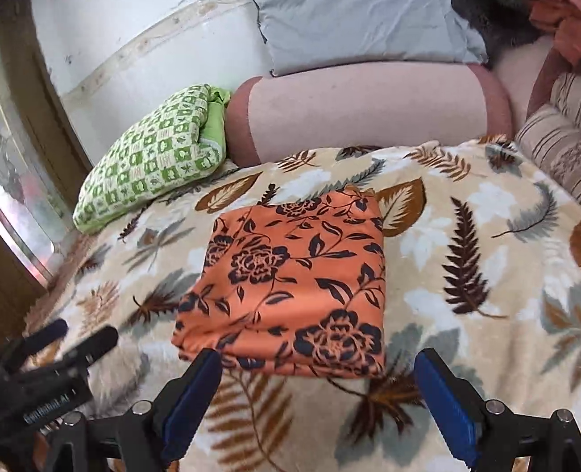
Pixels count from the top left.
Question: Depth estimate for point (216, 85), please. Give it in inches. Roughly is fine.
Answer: 37 inches

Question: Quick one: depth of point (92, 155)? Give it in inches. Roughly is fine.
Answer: 44 inches

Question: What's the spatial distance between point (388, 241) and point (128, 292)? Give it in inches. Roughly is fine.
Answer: 19 inches

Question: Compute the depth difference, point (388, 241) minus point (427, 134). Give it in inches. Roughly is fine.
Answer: -10 inches

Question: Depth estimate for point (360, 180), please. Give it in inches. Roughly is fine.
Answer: 22 inches

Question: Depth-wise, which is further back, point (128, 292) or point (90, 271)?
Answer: Point (90, 271)

